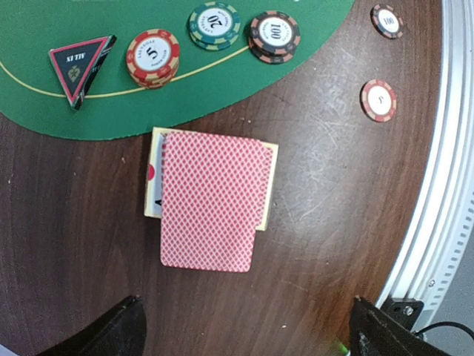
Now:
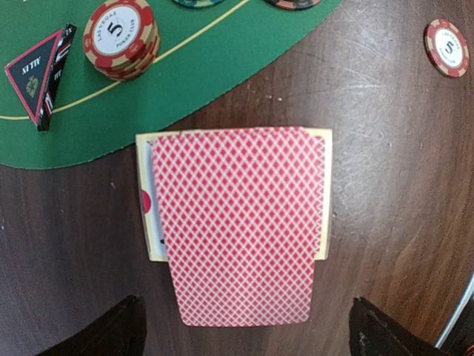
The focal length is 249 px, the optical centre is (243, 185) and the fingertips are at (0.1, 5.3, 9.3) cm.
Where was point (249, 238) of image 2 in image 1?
[214, 206]
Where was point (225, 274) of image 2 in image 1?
[194, 228]
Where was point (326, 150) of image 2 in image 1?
[272, 157]
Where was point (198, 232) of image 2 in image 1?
[183, 198]
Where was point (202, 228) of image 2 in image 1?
[186, 195]
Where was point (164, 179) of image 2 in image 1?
[170, 158]
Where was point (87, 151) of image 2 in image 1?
[108, 132]
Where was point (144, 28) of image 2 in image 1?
[173, 58]
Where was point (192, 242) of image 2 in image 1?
[177, 203]
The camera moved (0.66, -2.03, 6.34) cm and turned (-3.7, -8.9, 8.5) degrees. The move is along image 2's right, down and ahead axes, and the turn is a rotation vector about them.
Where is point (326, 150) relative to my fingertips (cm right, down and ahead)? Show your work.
Match in image 1: (272, 157)
Lens distortion: too large to triangulate
Depth ≈ 10.8 cm
Right of the camera ≈ 3.8 cm
Down from the camera ≈ -1.6 cm
Offset = (right, down, depth) - fingertips = (3.8, -1.6, 10.8) - (0.1, 5.3, 9.3) = (3.7, -6.9, 1.5) cm
If I closed now, would that point be between the fingertips? no
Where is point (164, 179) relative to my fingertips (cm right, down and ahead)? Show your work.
Match in image 1: (170, 158)
Lens distortion: small
Corrected for the turn = (170, 158) rotated by (3.7, 8.9, -8.5) degrees = (206, 151)
Disparity in x = 206 - 164 = 42 px
Pixels from centre = 206 - 243 = -37 px
Depth = (focal length × move right - pixels from centre × move ahead) / disparity = (249 × 0.66 - (-37) × 6.34) / 42 = (164.34 - (-234.58)) / 42 = 398.92 / 42 = 9.5 cm
Right of the camera = (x - centre x) × depth / focal length = (164 - 243) × 9.5 / 249 = -3.0 cm
Down from the camera = (y - centre y) × depth / focal length = (179 - 185) × 9.5 / 249 = -0.2 cm
Offset = (right, down, depth) - fingertips = (-3.0, -0.2, 9.5) - (0.1, 5.3, 9.3) = (-3.1, -5.5, 0.2) cm
If I closed now, would that point be between the fingertips? no
